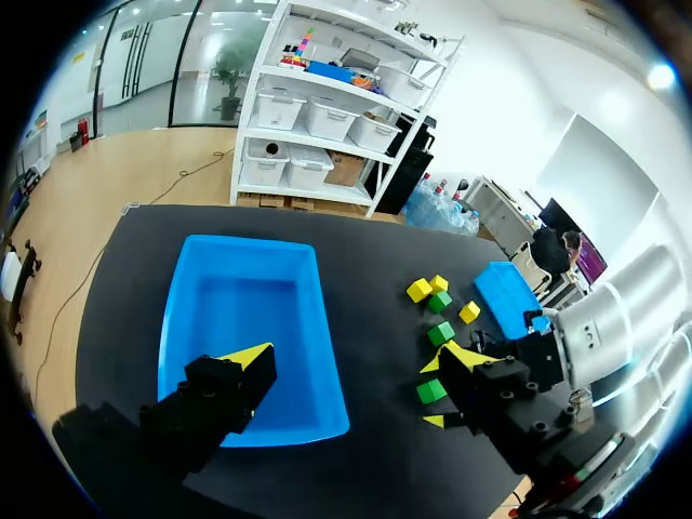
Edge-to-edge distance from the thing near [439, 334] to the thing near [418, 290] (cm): 6.1
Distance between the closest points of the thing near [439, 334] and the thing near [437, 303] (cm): 4.4
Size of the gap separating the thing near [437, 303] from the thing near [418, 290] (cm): 1.1
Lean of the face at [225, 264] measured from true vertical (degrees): 3
